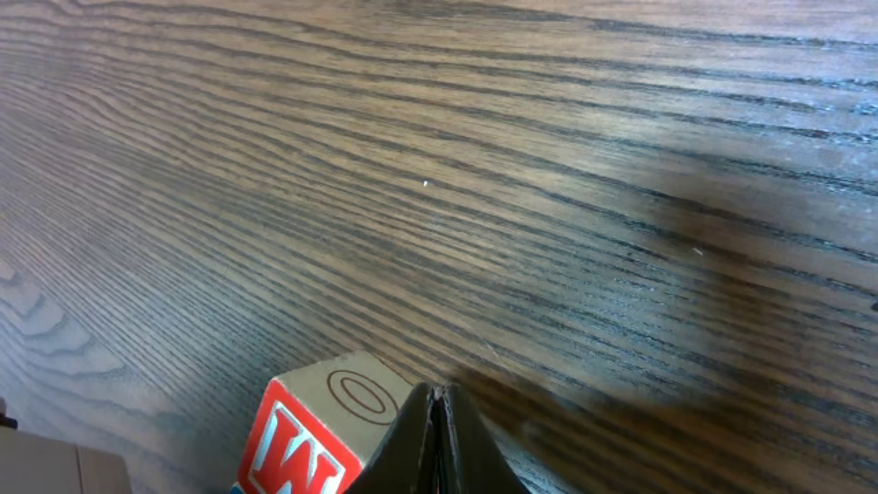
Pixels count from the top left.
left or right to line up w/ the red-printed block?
Left
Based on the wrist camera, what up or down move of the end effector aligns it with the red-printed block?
Up: 4 mm
